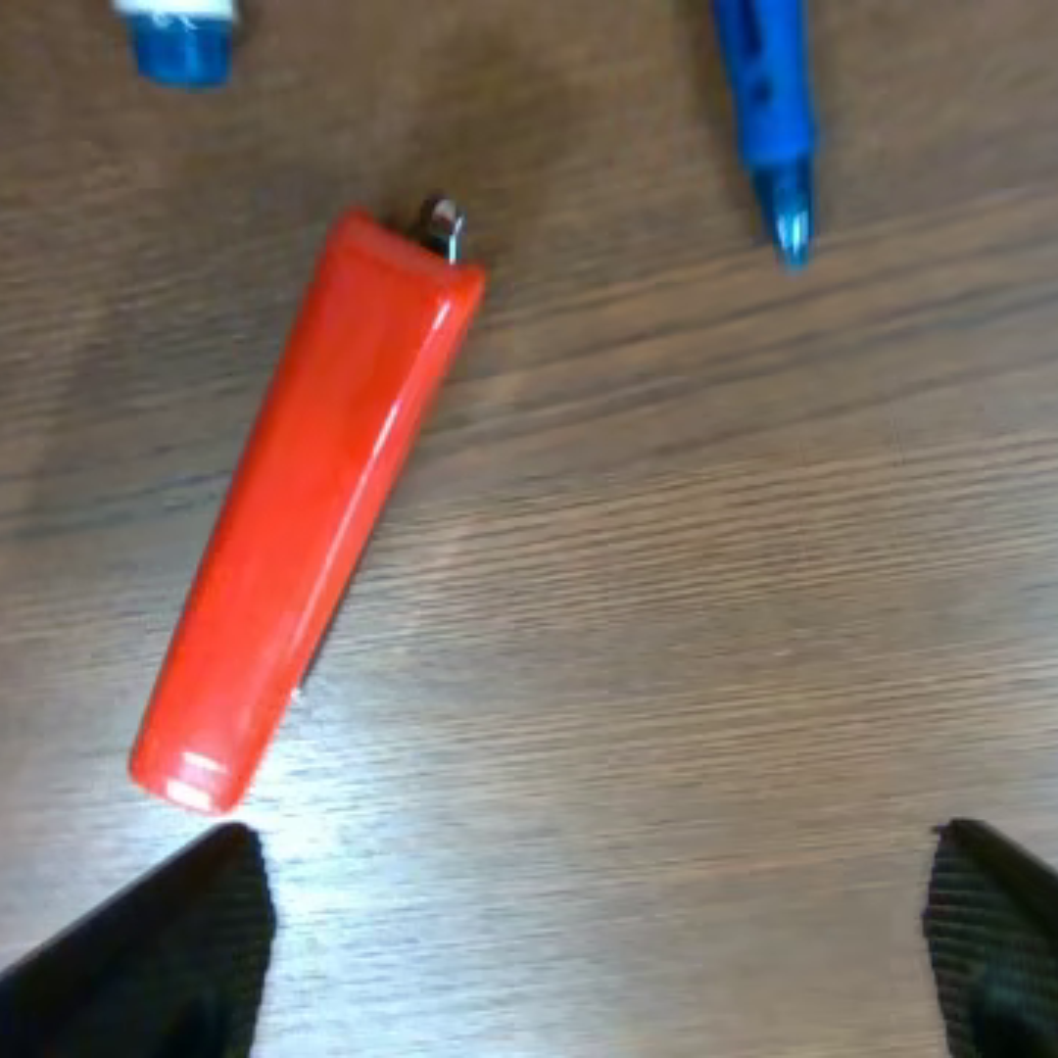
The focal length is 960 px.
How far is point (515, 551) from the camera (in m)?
0.184
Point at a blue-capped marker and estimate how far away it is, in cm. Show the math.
Position in the image: (186, 54)
Edges: (130, 44), (230, 44)
Span in the image = 230 − 130 = 100 px
Actual span ≈ 1.4 cm
Depth = focal length × actual span / span in the image = 960 × 1.4 / 100 = 13.4 cm
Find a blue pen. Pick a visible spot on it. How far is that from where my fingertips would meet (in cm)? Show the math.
Where the fingertips would meet: pixel (601, 869), depth ≈ 9.5 cm
Blue pen: pixel (774, 69), depth ≈ 13.5 cm
Ahead = object depth − fingertip depth = 13.5 − 9.5 = 4.0 cm
Right of the fingertips ≈ 2.4 cm
Down from the fingertips ≈ -10.0 cm
Straight-line distance = √(ahead² + right² + down²) = √(4.0² + 2.4² + (-10.0)²) = 11.0 cm
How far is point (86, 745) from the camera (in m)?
0.211
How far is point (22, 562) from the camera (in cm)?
19.1
